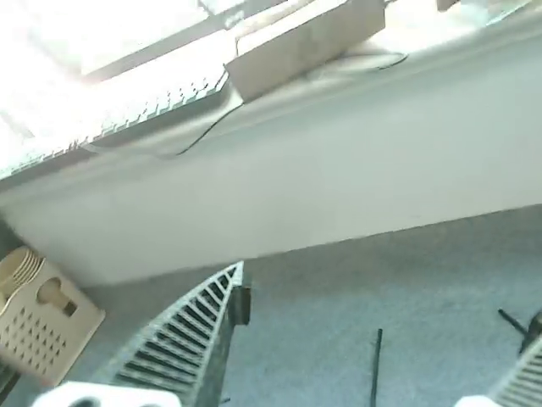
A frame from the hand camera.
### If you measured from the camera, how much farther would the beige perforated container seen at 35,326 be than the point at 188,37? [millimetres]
About 96 millimeters

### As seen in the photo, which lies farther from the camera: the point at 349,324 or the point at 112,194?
The point at 112,194

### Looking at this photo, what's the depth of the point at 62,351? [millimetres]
About 634 millimeters

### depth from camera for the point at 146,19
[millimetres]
About 502 millimeters

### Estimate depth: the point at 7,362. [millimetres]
About 577 millimeters

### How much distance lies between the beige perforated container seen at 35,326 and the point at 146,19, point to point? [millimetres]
About 492 millimeters

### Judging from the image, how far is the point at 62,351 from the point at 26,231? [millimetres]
About 262 millimeters

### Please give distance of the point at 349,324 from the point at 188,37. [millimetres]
About 429 millimeters

